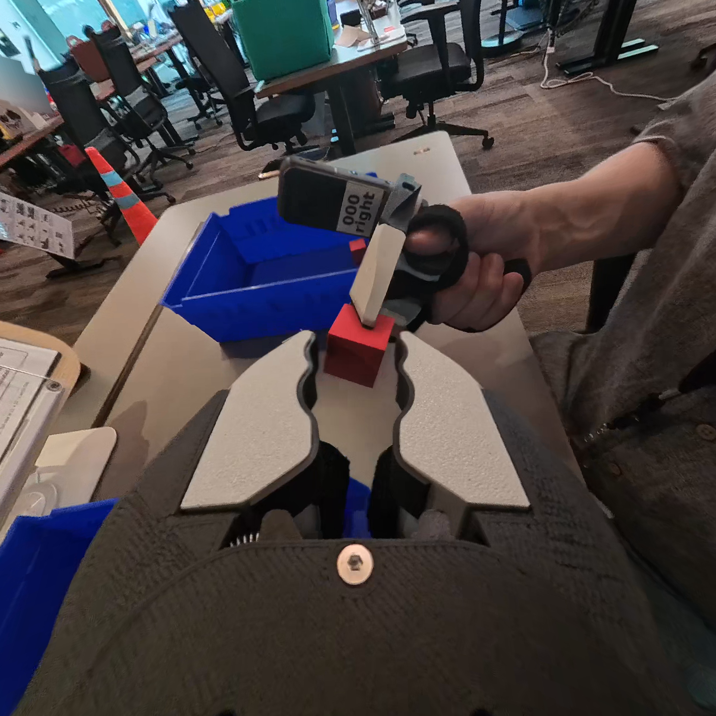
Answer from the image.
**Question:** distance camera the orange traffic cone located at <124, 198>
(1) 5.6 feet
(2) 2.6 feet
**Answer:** 1

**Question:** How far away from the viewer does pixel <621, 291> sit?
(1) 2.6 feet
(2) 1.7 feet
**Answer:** 2

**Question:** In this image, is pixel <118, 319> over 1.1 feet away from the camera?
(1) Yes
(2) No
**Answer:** 1

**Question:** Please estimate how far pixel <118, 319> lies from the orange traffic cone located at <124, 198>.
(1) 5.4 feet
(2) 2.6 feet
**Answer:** 1

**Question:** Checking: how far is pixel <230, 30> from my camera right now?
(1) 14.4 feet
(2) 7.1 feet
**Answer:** 1

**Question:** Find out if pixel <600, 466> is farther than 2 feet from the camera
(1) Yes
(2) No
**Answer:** 2

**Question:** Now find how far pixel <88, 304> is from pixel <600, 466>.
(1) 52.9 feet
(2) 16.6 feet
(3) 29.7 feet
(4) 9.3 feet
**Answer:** 4

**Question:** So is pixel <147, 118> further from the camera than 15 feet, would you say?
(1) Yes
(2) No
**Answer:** 2

